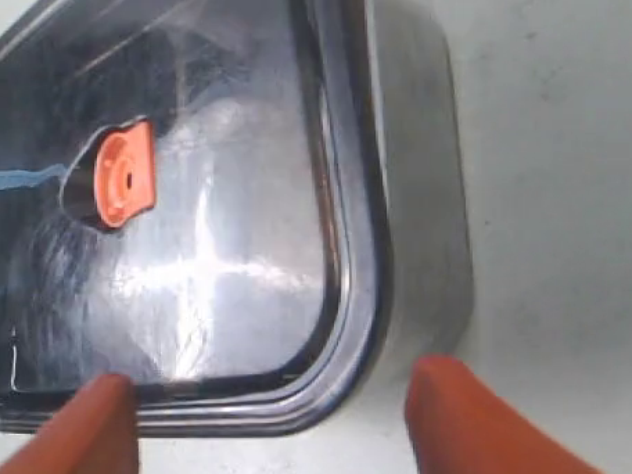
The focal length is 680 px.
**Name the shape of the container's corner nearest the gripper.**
Rounded

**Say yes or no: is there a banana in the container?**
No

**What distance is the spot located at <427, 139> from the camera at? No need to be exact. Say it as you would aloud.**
one hundred ninety-five millimetres

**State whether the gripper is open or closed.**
Open

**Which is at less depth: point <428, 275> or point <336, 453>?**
point <428, 275>

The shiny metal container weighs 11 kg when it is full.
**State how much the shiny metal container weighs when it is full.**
The shiny metal container weighs 11 kg when it is full.

